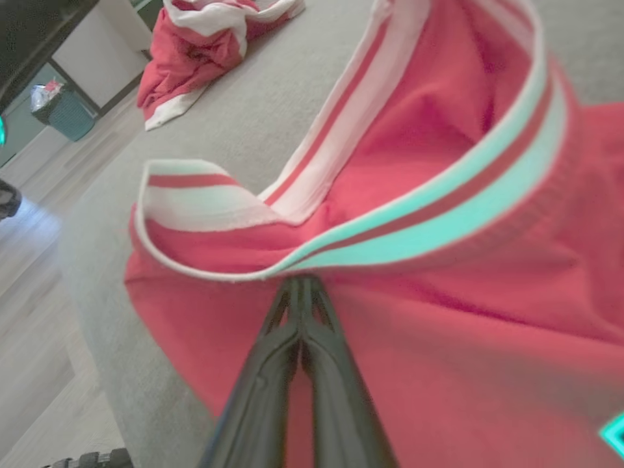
the spot at <104, 247> observed depth (cm) ... 27.9
depth to the spot at <120, 308> (cm) ... 22.2
sensor-to-spot at <142, 366> distance (cm) ... 18.4
estimated depth of the spot at <127, 420> (cm) ... 17.2
the spot at <127, 420>–the spot at <108, 193> distance (cm) ... 25.7
distance the spot at <142, 366> to the spot at <120, 308> (cm) ... 5.9
est. distance the spot at <356, 108> to the spot at <216, 23> (cm) ... 24.1
front-most of the spot at <356, 108>, the spot at <108, 193> ... spot at <356, 108>
